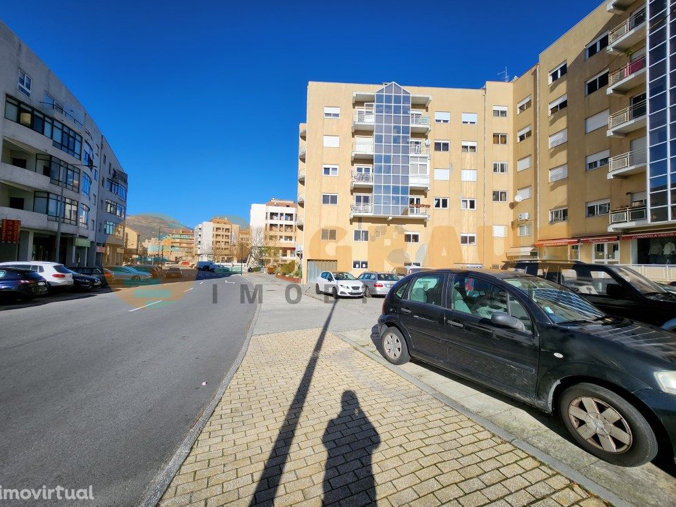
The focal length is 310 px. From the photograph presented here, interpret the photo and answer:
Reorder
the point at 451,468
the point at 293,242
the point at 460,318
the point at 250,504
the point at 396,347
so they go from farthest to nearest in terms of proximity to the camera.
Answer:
the point at 293,242
the point at 396,347
the point at 460,318
the point at 451,468
the point at 250,504

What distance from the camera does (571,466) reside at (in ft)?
8.54

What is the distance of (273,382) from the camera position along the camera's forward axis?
179 inches

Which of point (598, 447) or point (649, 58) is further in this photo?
point (649, 58)

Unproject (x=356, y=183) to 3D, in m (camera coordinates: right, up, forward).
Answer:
(1.93, 7.09, 31.02)

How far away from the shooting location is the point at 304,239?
103 ft

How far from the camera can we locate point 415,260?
3125cm

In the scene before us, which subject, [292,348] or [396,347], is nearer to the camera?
[396,347]

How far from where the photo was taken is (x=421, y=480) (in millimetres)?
2422

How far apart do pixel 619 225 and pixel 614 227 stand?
32 cm

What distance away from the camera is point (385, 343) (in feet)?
17.9

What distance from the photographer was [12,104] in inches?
846

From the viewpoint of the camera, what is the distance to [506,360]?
3.42 metres

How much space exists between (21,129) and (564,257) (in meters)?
41.8

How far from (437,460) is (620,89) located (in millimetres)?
28328

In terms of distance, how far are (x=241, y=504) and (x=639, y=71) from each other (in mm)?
28460

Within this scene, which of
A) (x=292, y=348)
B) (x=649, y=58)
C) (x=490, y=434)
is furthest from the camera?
(x=649, y=58)

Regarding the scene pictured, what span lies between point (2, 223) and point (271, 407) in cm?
2761

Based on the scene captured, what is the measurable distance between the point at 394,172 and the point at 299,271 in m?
14.5

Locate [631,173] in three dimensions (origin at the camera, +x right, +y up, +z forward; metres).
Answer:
(19.19, 5.23, 20.22)

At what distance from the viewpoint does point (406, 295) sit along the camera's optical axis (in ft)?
17.2

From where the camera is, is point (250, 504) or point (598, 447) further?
point (598, 447)

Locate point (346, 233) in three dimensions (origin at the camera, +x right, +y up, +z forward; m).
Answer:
(0.93, 2.10, 31.42)
